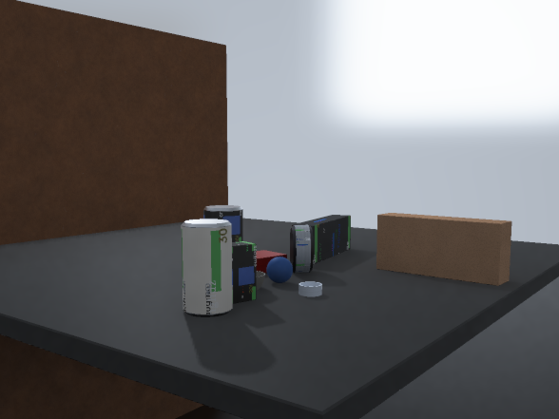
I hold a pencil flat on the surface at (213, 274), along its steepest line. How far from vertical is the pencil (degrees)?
approximately 0 deg
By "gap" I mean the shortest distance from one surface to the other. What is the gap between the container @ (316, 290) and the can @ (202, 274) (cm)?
approximately 12.4 cm
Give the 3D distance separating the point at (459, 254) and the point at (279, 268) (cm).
approximately 30.3 cm
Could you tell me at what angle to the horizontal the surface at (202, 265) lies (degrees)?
approximately 90 deg
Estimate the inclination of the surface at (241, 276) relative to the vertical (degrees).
approximately 0 deg
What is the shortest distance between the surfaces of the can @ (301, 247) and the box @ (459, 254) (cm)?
approximately 12.4 cm
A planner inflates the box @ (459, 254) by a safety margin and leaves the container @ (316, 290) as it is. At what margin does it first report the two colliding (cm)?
approximately 21.9 cm
